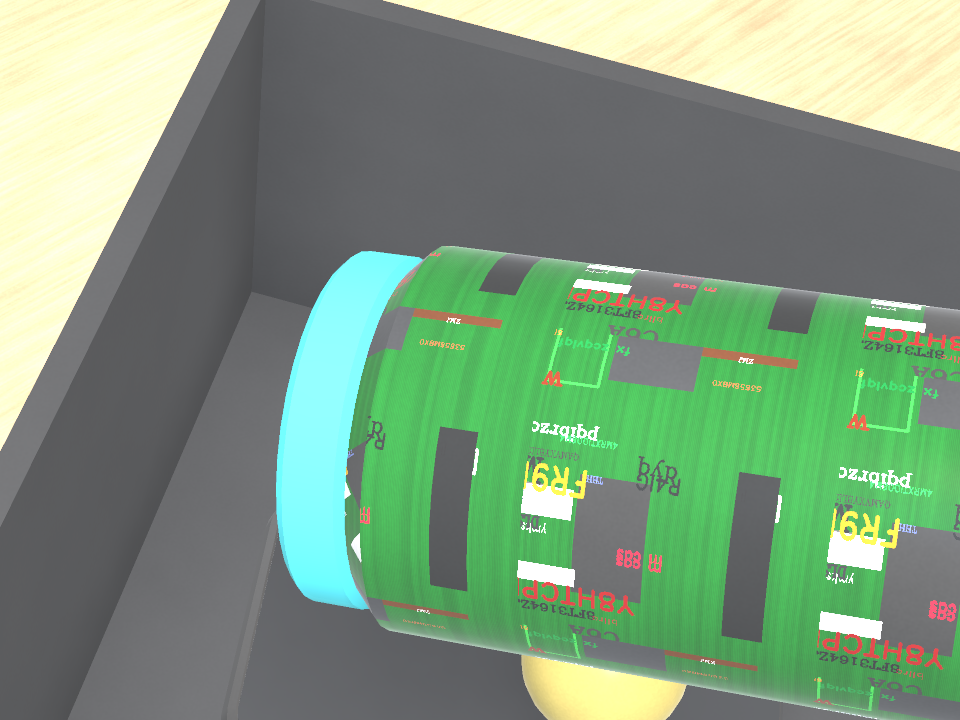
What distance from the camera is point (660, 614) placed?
35.2cm

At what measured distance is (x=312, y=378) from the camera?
0.367 metres

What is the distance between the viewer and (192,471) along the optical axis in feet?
1.644

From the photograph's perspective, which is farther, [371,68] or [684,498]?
[371,68]

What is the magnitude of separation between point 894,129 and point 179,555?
11.61 inches

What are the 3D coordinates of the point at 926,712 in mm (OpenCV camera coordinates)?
(86, 68, 351)

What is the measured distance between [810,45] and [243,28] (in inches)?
10.74

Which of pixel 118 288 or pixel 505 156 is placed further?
pixel 505 156

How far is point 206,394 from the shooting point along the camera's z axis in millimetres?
516

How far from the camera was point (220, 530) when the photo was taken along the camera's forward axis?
0.491m

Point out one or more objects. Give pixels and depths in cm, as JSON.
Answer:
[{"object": "jar", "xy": [635, 474], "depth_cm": 34.6}]

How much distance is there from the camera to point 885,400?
0.341 meters

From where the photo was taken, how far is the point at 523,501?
351 mm

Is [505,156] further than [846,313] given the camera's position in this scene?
Yes

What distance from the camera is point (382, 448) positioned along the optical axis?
35.8cm

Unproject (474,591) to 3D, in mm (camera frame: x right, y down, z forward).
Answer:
(-1, 46, 362)

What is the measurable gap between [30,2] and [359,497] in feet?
1.037

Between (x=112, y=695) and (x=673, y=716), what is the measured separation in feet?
0.460
